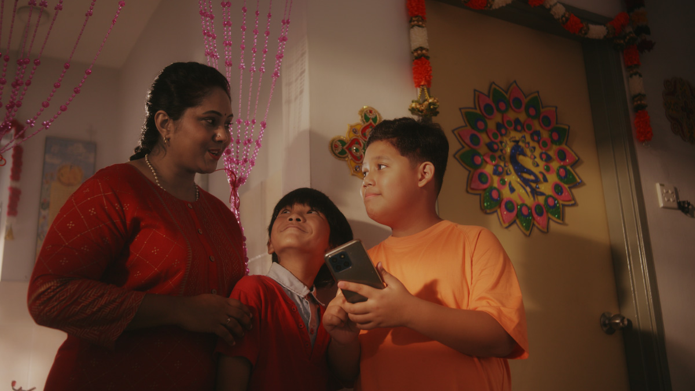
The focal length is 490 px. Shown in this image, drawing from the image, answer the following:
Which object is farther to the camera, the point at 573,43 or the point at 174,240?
the point at 573,43

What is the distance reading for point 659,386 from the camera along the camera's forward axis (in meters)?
2.06

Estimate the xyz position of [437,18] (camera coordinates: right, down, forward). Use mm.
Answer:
(389, -762, 2107)

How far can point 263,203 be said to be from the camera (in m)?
2.00

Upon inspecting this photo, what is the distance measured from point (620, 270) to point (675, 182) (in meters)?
0.58

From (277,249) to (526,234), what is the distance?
3.98 ft

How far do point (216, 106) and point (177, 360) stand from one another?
0.59 metres

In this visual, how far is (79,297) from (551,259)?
72.8 inches

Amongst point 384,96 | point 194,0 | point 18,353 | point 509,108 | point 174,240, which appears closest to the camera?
point 174,240

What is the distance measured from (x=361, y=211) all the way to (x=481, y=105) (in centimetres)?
86

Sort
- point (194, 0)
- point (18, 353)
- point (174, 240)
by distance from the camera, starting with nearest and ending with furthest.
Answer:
1. point (174, 240)
2. point (194, 0)
3. point (18, 353)

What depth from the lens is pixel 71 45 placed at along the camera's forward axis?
350 cm

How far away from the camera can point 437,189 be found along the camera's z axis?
1.34 meters

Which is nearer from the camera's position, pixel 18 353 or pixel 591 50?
pixel 591 50

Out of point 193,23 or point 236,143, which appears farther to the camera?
point 193,23

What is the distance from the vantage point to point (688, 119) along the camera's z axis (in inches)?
103

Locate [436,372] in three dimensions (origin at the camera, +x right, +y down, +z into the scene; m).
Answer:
(0.20, 0.39, 1.08)

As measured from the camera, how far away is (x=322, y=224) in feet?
4.41

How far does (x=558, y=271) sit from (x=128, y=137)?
276 centimetres

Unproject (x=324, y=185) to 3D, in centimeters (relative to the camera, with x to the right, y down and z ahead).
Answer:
(-8, -3, 157)

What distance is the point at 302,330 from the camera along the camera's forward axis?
120 cm

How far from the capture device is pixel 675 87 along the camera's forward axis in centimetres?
263

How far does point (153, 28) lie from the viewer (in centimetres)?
321
